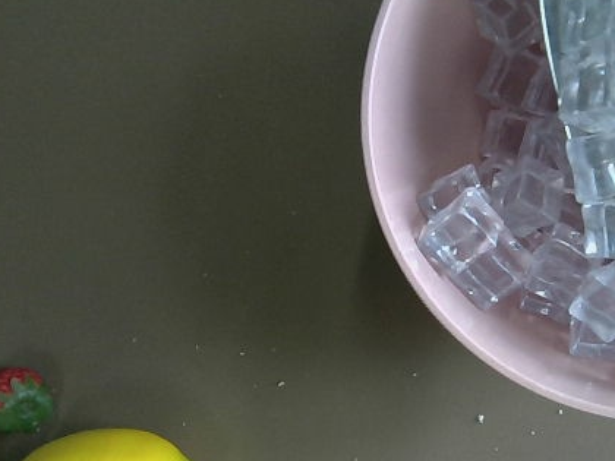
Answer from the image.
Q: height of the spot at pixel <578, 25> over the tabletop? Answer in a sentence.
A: The spot at pixel <578, 25> is 8.7cm above the tabletop.
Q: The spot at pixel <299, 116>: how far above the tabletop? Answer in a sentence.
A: The spot at pixel <299, 116> is 0.0cm above the tabletop.
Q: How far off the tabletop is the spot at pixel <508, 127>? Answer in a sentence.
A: The spot at pixel <508, 127> is 2.6cm above the tabletop.
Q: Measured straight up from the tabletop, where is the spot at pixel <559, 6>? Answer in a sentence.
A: Measured up from the tabletop, the spot at pixel <559, 6> is at 8.9cm.
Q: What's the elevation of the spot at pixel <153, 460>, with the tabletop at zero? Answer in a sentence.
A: Relative to the tabletop, the height of the spot at pixel <153, 460> is 4.0cm.
